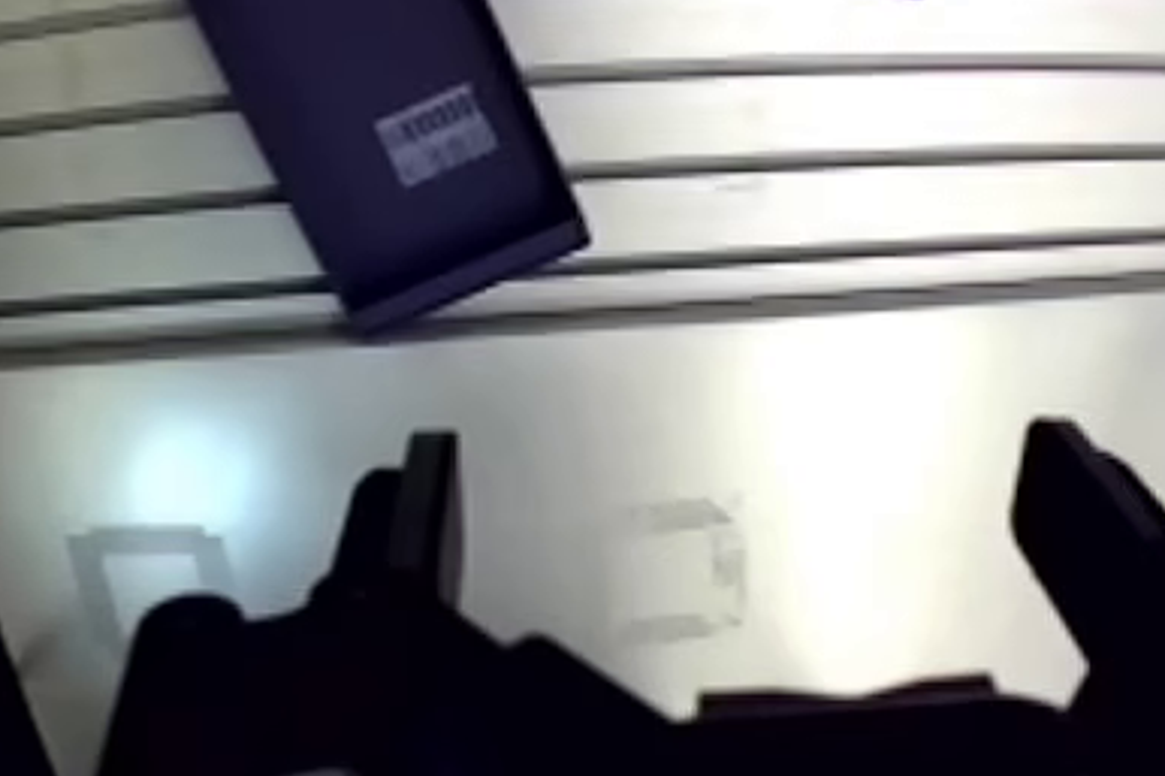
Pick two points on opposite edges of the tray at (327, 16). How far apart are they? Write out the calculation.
Real span ≈ 12.8 cm
Edge pixels: (259, 150), (501, 40)
Span in pixels = √((501 - 259)² + (150 - 40)²) = 266 px
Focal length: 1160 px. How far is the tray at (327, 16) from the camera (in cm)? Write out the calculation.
Distance = focal length × real span / span in pixels = 1160 × 12.8 / 266 = 55.8 cm
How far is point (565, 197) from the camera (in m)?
0.561
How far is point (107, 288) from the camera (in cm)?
58.7
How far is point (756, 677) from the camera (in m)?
0.686
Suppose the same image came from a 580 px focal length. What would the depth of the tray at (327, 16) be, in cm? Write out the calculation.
Distance = focal length × real span / span in pixels = 580 × 12.8 / 266 = 27.9 cm
